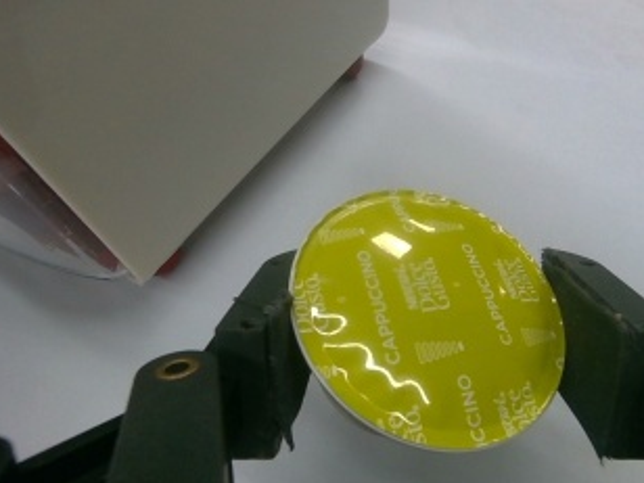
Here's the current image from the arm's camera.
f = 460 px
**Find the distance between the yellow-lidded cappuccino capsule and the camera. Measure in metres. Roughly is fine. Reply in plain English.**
The distance from the camera to the yellow-lidded cappuccino capsule is 0.09 m.

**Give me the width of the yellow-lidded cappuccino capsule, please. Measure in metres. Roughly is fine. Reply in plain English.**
A grasp on the yellow-lidded cappuccino capsule requires a jaw opening of about 0.06 m.

